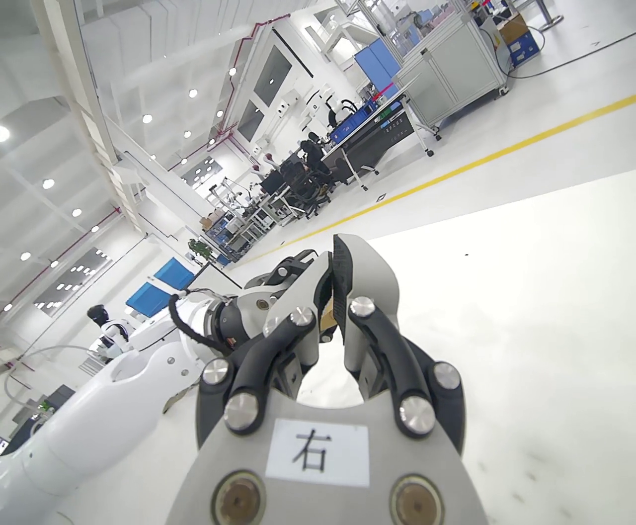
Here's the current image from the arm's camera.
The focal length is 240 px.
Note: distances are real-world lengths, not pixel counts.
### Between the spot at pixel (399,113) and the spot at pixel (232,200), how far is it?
~15.5 feet

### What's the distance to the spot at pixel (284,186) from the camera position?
~15.1 feet

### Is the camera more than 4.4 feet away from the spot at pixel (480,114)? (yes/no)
yes

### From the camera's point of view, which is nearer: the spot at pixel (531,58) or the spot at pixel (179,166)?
the spot at pixel (531,58)

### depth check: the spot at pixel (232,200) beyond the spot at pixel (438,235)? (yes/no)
yes

